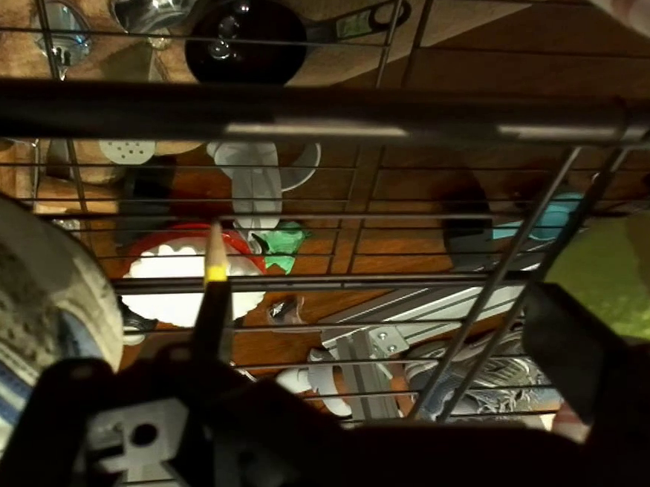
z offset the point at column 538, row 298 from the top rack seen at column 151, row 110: 3.1 cm
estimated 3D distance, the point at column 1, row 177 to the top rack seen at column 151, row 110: 44.2 cm
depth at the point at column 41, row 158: 47.6 cm
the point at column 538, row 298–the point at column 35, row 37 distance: 40.3 cm
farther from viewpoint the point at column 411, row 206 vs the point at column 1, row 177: the point at column 411, row 206
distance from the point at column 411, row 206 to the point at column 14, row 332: 55.2 cm
